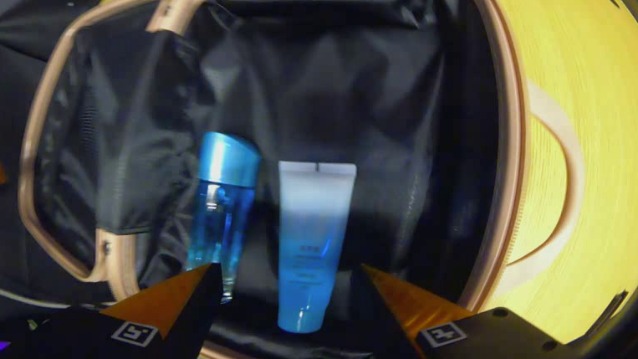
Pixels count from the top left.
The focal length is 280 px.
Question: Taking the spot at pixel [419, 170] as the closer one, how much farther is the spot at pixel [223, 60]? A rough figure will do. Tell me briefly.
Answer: It's 3 cm farther away.

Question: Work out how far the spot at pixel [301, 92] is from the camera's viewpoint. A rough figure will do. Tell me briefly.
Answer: The camera is 22 cm from the spot at pixel [301, 92].

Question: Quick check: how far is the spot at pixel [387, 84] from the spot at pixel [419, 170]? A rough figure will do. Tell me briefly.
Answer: They're about 8 cm apart.

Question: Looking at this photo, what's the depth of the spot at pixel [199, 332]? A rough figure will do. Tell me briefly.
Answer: The spot at pixel [199, 332] sits about 10 cm away.

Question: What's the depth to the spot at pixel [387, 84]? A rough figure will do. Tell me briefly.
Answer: I'd say 20 cm.

